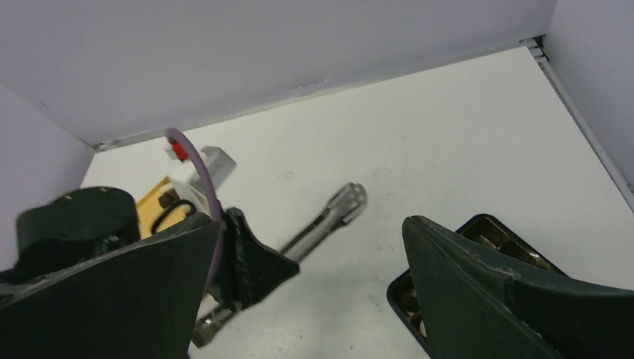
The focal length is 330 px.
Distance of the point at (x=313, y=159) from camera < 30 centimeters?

no

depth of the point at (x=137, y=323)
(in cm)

8.5 centimeters

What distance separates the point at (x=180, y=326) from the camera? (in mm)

111 millimeters

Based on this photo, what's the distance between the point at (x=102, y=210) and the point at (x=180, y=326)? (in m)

0.157 meters

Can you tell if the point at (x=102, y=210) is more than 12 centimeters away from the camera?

yes

